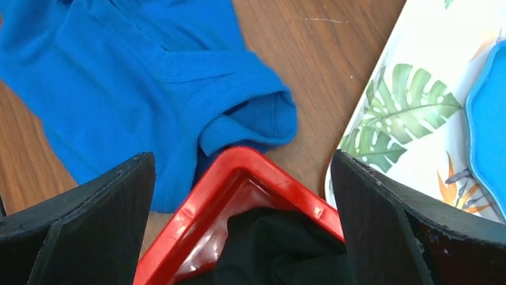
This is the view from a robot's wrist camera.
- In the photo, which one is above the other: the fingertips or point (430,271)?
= the fingertips
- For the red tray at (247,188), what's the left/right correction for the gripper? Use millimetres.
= 3 to the right
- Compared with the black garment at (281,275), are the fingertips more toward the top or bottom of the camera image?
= top
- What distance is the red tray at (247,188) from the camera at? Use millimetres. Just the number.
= 300
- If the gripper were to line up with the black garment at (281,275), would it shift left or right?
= right
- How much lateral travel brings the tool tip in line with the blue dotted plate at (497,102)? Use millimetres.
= 207 to the right
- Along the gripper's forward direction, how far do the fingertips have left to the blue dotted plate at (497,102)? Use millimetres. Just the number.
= 112
